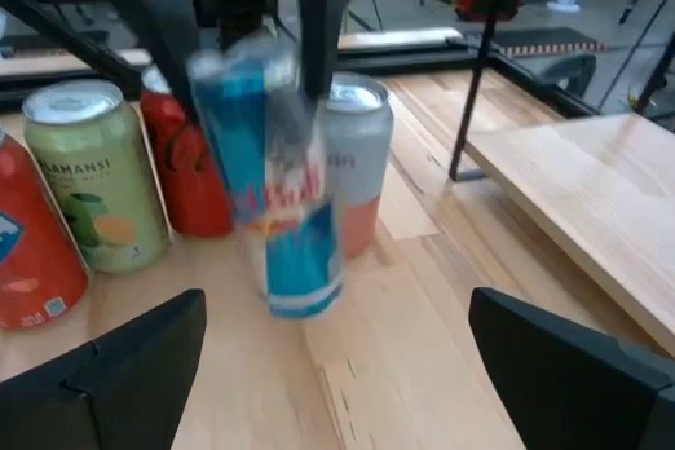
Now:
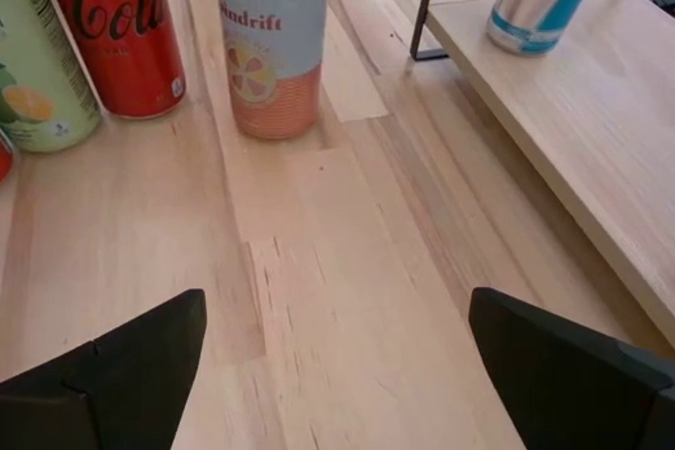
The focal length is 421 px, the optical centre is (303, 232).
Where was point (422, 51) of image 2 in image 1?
[460, 172]
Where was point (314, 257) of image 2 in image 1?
[390, 380]
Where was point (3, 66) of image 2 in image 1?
[101, 199]
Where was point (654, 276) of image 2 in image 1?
out of view
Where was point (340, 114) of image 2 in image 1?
[394, 232]
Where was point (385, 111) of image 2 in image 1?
[436, 229]
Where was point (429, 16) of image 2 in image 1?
[468, 144]
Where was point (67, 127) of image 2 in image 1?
[142, 249]
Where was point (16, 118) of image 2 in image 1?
[99, 243]
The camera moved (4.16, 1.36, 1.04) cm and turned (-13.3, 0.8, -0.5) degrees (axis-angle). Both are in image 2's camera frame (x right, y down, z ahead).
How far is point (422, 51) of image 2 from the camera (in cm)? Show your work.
In image 1: (460, 172)
Lens distortion: small
Corrected for the turn = (460, 172) rotated by (13.3, -0.8, 0.5) degrees = (464, 69)
Disparity in x = 464 - 422 = 42 px
Pixels from centre = 464 - 303 = 161 px
Depth = (focal length * move right - pixels from centre * move ahead) / disparity = (421 * 4.16 - 161 * 1.04) / 42 = (1751.36 - 167.44) / 42 = 1583.92 / 42 = 37.7 cm
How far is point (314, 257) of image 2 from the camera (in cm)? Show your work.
In image 1: (390, 380)
Lens distortion: small
Corrected for the turn = (390, 380) rotated by (13.3, -0.8, 0.5) degrees = (379, 277)
Disparity in x = 379 - 314 = 65 px
Pixels from centre = 379 - 303 = 76 px
Depth = (focal length * move right - pixels from centre * move ahead) / disparity = (421 * 4.16 - 76 * 1.04) / 65 = (1751.36 - 79.04) / 65 = 1672.32 / 65 = 25.7 cm
